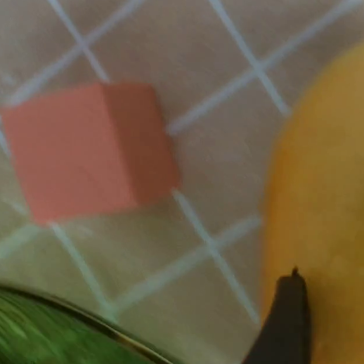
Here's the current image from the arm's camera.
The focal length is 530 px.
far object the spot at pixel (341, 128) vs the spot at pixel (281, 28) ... The spot at pixel (281, 28)
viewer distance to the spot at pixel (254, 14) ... 7.3 inches
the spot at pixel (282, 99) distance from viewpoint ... 7.2 inches
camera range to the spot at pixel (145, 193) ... 6.6 inches
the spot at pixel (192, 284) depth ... 8.0 inches
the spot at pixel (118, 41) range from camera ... 7.9 inches
